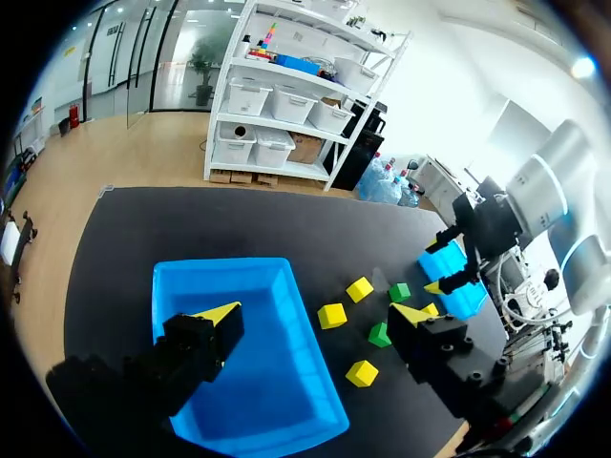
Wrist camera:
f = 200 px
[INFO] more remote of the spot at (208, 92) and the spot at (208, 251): The spot at (208, 92)
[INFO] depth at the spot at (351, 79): 3.7 ft
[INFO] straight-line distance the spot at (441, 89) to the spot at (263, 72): 7.4 ft
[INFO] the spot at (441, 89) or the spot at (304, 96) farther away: The spot at (441, 89)
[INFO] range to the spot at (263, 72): 4.0 ft
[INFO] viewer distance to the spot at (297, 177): 6.1 ft
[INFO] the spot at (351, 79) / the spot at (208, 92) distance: 7.0 ft
